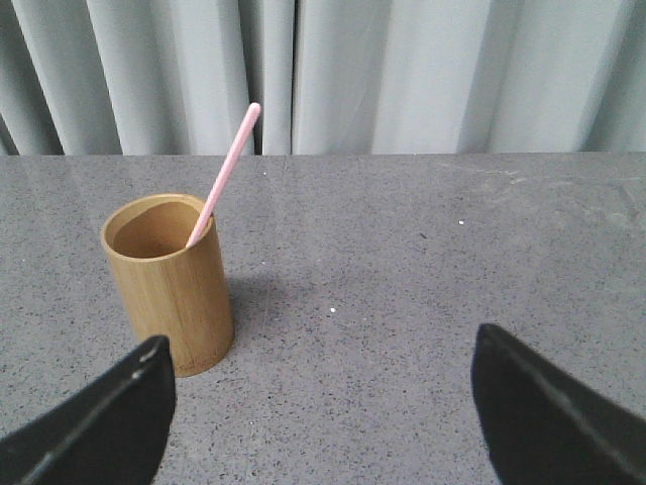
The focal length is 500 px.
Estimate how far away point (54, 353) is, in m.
0.43
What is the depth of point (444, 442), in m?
0.37
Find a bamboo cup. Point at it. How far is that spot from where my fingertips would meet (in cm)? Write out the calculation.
Where the fingertips would meet: at (332, 367), depth ~ 11.7 cm
Bamboo cup: at (172, 285), depth ~ 34.8 cm
Forward = object depth - fingertip depth = 34.8 - 11.7 = 23.1 cm
Right of the fingertips ~ -10.6 cm
Down from the fingertips ~ 0.6 cm
Distance = sqrt(forward**2 + right**2 + down**2) = sqrt(23.1**2 + (-10.6)**2 + 0.6**2) = 25.4 cm
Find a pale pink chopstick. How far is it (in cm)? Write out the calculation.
Location: (252, 115)
Edges: (189, 246), (257, 103)
Size in pixels = sqrt((257 - 189)**2 + (246 - 103)**2) = 158 px
Physical size ~ 11.1 cm
Depth = focal length * physical size / size in pixels = 500 * 11.1 / 158 = 35.1 cm
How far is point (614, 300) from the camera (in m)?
0.48
